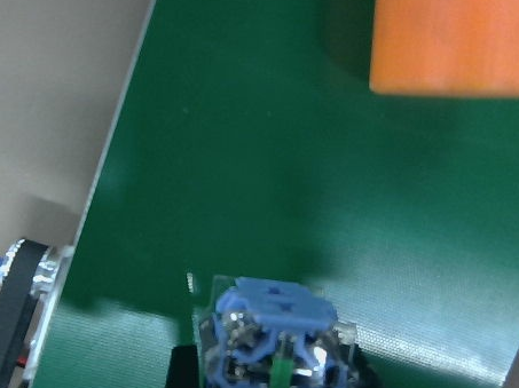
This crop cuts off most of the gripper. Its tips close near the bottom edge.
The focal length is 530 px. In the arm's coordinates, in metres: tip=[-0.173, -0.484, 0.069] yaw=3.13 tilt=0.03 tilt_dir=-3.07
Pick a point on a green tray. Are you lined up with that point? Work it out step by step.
Green tray: pixel (257, 161)
Where the gripper would land: (261, 361)
Offset right in the image ≈ -0.001 m
Offset up in the image ≈ 0.064 m
Image right, in the arm's axes = (cos(yaw), sin(yaw)) = (cos(3.13), sin(3.13)) = (-1.000, 0.012)
Image up, in the arm's axes = (-sin(yaw), cos(yaw)) = (-0.012, -1.000)
Move = offset right × image right + offset up × image up = -0.001 × (-1.000, 0.012) + 0.064 × (-0.012, -1.000) = (0.000, -0.064) m
Target = tip + move = (-0.173, -0.484) + (0.000, -0.064) = (-0.173, -0.548) m
Length of the move = √(0.000² + (-0.064)²) = 0.064 m
Lined up (within 0.02 m)? 0.064 ≥ 0.02, so no
